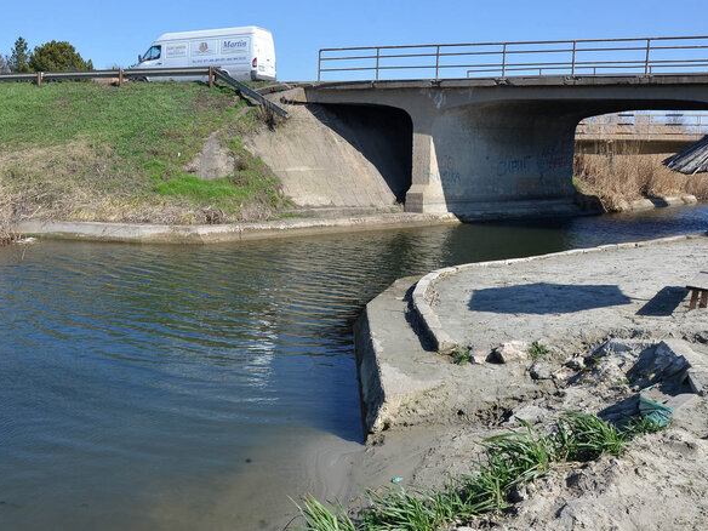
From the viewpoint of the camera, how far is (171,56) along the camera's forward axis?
34.9m

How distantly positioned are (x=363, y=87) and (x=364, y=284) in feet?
48.8

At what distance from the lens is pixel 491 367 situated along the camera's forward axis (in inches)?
305

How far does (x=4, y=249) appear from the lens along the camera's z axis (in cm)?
1789

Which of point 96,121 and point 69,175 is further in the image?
point 96,121

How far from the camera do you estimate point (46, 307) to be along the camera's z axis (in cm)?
1200

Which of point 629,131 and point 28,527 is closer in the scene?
point 28,527

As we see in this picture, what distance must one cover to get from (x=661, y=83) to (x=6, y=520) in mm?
22672

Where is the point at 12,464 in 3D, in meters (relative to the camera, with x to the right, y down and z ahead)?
(-3.01, 1.76, 6.14)

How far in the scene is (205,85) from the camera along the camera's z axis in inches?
1196

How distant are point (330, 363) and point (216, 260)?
8.53 metres

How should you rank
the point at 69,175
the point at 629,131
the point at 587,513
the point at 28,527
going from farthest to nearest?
1. the point at 629,131
2. the point at 69,175
3. the point at 28,527
4. the point at 587,513

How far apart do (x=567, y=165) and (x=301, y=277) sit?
2153cm

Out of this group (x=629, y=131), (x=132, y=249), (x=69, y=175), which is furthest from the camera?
(x=629, y=131)

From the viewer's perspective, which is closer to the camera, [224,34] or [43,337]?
[43,337]

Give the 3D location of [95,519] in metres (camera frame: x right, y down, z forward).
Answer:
(-1.95, 1.92, 5.27)

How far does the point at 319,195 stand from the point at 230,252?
789 cm

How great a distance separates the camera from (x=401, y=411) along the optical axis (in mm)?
6922

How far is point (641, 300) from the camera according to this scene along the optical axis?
10240mm

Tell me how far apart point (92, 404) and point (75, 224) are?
552 inches

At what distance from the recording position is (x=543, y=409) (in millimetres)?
6447

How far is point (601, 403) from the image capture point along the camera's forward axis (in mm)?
6278

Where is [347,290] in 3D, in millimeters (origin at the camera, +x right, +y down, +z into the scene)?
(-134, 490, 13982)
